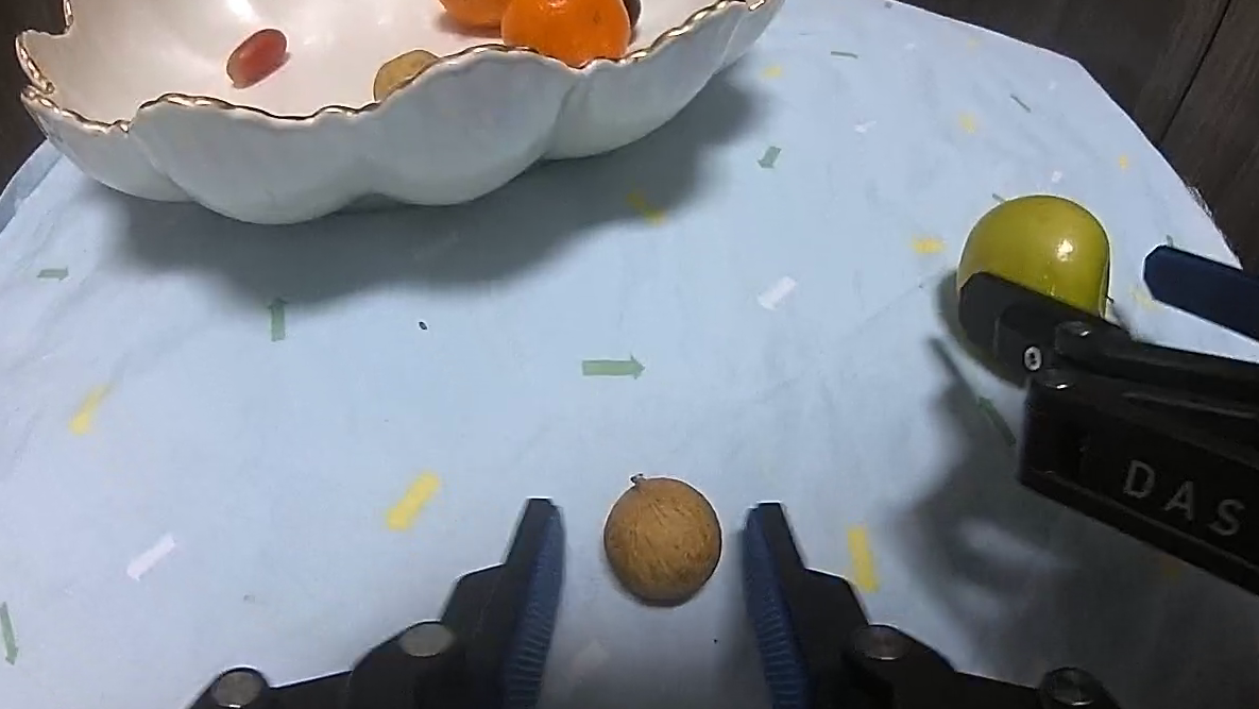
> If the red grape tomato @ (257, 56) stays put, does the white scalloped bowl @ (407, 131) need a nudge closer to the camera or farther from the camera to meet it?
Farther
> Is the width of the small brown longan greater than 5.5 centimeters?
No
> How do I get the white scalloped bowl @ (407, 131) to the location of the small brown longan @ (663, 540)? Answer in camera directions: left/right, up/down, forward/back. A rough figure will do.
5 centimeters right / 8 centimeters down / 1 centimeter back
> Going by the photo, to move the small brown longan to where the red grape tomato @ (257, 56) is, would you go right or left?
Left
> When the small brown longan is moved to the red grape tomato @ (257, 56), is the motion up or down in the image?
Up
